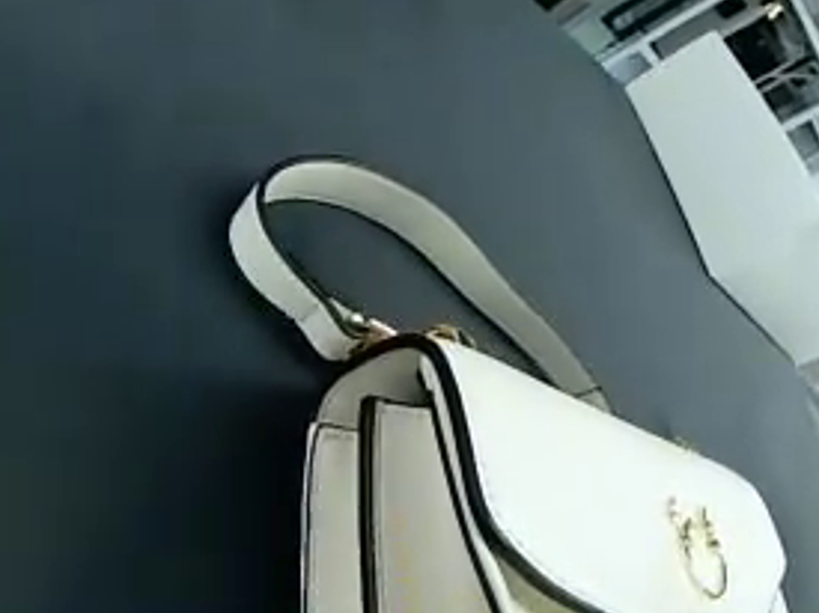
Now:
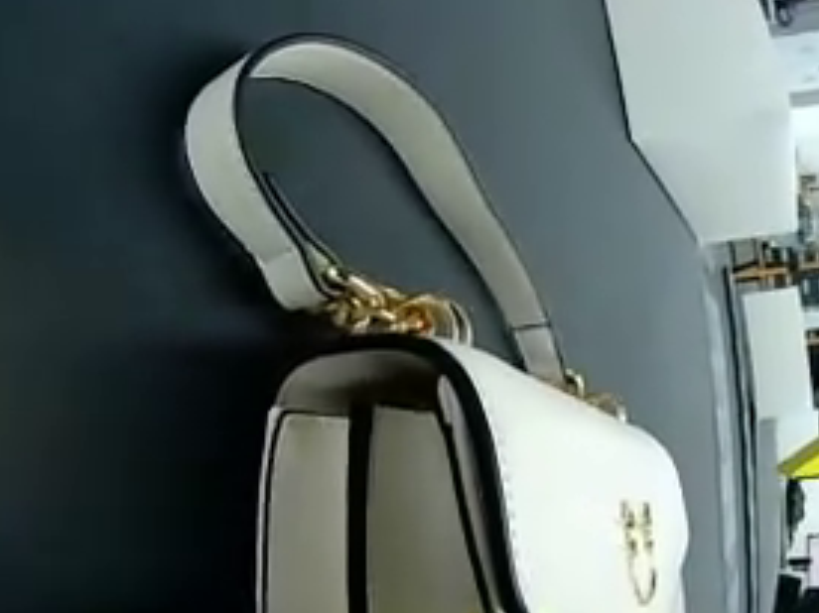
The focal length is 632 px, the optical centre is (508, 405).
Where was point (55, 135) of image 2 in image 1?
[334, 256]
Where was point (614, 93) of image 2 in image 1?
[687, 241]
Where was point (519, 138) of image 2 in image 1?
[615, 277]
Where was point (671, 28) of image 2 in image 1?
[720, 173]
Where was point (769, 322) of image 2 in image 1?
out of view
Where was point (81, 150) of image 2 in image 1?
[350, 267]
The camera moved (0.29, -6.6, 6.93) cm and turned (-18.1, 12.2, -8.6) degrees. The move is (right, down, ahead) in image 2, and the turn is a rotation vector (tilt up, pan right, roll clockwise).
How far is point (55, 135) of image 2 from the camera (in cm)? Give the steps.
Match in image 1: (334, 256)
Lens distortion: too large to triangulate
Depth by eye ~ 8.9 cm
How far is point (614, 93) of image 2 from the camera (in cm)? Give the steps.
Match in image 1: (687, 241)
Lens distortion: too large to triangulate
Depth by eye ~ 48.7 cm
